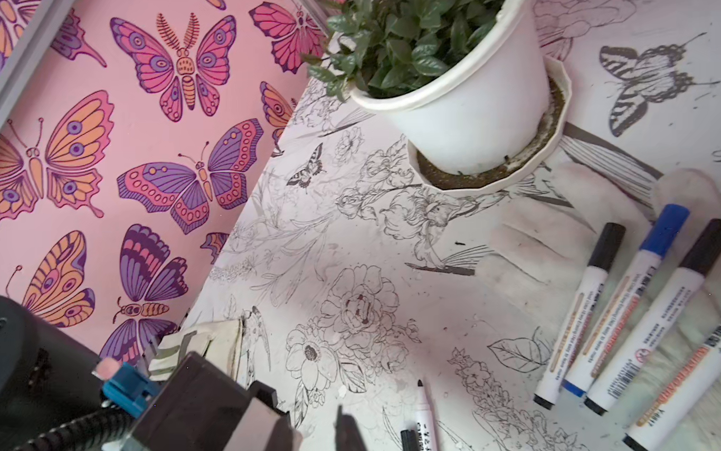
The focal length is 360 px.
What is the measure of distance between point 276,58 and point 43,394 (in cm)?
71.6

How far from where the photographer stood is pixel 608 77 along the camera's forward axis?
36.3 centimetres

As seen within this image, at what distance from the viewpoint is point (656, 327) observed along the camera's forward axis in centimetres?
25.2

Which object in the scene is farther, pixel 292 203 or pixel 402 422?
pixel 292 203

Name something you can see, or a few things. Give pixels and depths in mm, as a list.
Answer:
- uncapped pen [703, 372]: 236 mm

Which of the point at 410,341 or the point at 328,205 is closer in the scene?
the point at 410,341

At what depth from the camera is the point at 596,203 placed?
0.316 meters

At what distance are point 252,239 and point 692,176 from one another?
53.8 cm

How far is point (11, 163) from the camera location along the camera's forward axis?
1.569 feet

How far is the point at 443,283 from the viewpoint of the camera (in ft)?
1.222

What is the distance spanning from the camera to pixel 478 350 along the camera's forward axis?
32.7 cm

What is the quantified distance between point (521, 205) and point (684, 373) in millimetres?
159

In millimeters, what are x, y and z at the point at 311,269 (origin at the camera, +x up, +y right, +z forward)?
(-58, -71, 493)

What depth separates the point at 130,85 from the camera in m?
0.560

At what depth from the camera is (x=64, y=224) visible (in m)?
0.542

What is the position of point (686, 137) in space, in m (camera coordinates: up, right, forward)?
(0.062, 0.244, 0.310)

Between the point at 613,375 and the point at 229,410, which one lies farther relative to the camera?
the point at 613,375

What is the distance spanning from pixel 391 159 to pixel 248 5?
1.423 feet
